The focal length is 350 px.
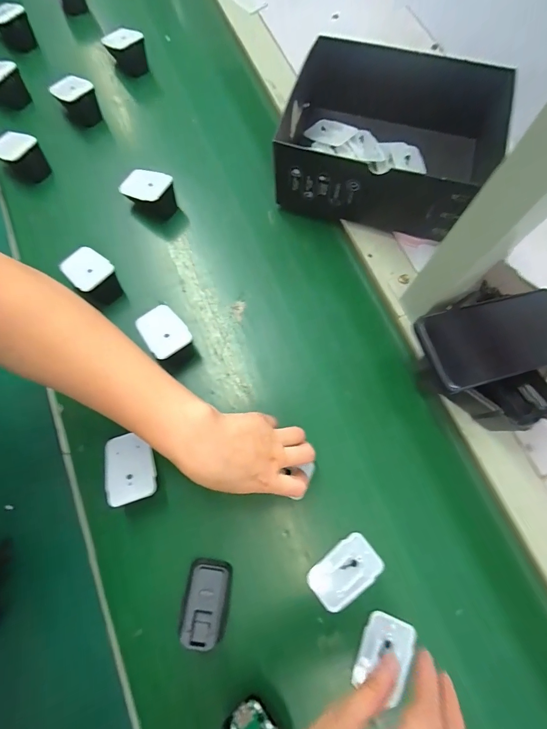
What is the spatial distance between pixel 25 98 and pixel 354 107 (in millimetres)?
469

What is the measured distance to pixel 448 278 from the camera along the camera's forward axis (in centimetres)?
33.2

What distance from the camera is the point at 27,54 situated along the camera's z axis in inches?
21.11

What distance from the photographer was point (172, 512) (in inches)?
17.54

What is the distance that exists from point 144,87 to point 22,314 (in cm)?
49.9

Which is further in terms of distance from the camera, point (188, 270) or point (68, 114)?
point (68, 114)

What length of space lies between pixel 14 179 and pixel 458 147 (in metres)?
0.607

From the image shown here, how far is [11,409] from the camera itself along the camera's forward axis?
37.1 centimetres

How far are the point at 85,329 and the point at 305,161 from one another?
11.28 inches

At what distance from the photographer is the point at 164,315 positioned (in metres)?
0.391

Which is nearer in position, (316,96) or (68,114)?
(316,96)

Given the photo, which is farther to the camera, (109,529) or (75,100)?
(75,100)

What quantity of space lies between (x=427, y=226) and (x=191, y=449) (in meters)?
0.371

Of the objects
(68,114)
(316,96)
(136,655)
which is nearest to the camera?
(136,655)

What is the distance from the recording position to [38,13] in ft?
1.956

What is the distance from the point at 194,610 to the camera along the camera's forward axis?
0.310 meters

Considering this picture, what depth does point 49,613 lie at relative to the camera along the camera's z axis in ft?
1.254

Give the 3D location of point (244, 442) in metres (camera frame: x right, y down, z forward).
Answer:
(-0.024, 0.067, 0.294)

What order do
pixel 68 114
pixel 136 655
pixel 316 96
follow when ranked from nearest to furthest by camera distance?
pixel 136 655
pixel 316 96
pixel 68 114

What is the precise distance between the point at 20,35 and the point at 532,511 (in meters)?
0.936

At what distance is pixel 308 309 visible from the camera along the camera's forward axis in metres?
0.539

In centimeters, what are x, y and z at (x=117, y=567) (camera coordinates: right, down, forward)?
(-18.6, 24.2, 41.3)

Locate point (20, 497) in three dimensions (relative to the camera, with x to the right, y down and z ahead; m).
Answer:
(-0.285, 0.150, 0.390)
